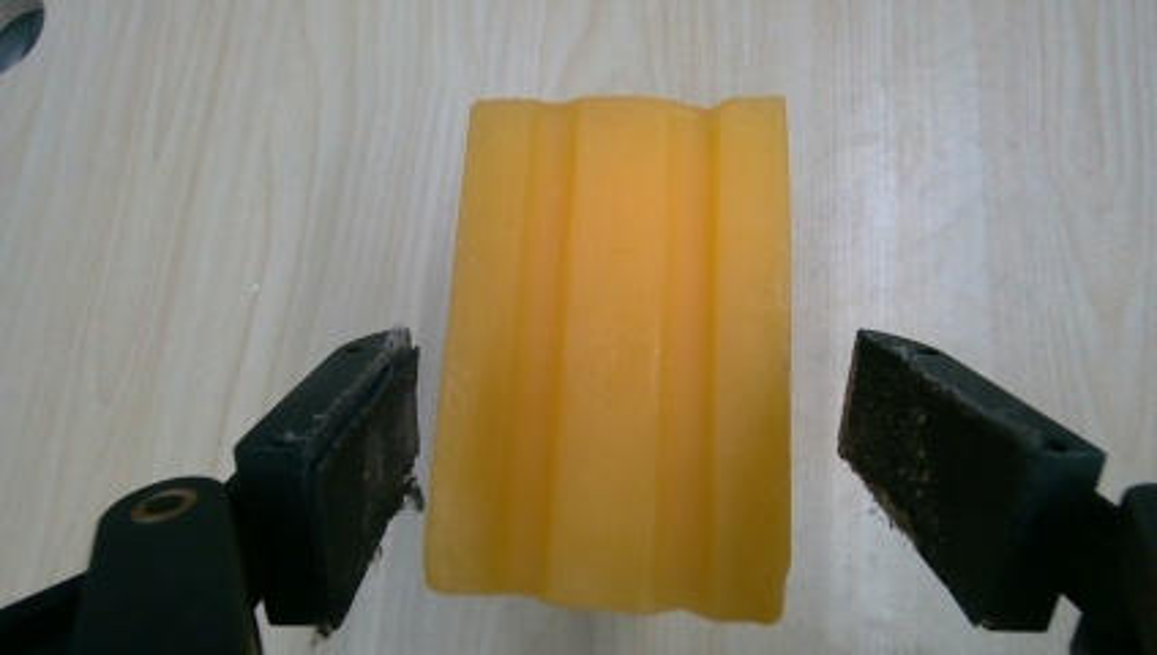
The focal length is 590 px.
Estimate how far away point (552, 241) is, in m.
0.124
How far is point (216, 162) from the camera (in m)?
0.237
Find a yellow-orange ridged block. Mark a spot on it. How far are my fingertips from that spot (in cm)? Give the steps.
Where the fingertips would meet: pixel (629, 367), depth ≈ 11.4 cm
Yellow-orange ridged block: pixel (612, 481), depth ≈ 11.3 cm
Ahead = object depth - fingertip depth = 11.3 - 11.4 = -0.1 cm
Right of the fingertips ≈ -0.3 cm
Down from the fingertips ≈ 2.2 cm
Distance = √(ahead² + right² + down²) = √((-0.1)² + (-0.3)² + 2.2²) = 2.2 cm
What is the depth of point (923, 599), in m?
0.182
